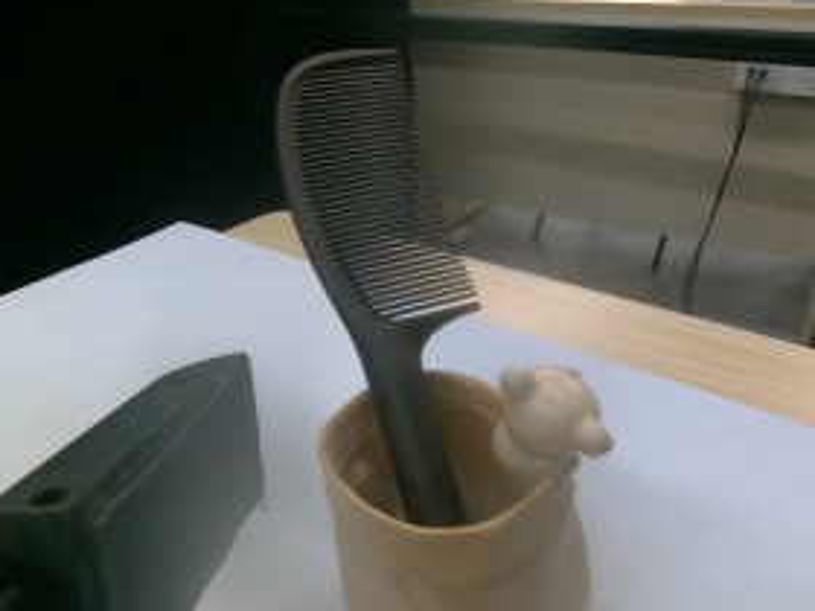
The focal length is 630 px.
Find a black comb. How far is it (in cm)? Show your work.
Location: (356, 178)
Edge pixels: (334, 306), (465, 265)
Apparent span = sqrt((465 - 334)**2 + (306 - 265)**2) = 137 px
Real span ~ 4.6 cm
Distance from the camera = focal length * real span / apparent span = 630 * 4.6 / 137 = 21.2 cm
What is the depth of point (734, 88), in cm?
125.0
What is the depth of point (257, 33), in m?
1.135
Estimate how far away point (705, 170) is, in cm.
136.0
